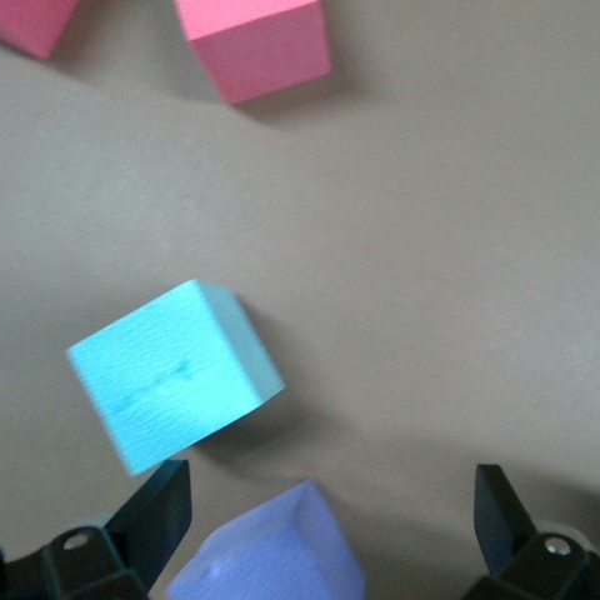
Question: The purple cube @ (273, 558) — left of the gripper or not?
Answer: Yes.

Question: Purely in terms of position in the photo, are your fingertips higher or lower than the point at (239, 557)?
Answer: Higher.

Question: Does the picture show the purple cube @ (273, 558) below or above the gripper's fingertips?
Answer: Below.

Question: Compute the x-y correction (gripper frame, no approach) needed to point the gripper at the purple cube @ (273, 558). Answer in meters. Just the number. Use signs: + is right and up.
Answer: (-0.026, -0.040)

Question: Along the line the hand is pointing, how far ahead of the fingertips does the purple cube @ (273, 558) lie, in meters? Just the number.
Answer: 0.023

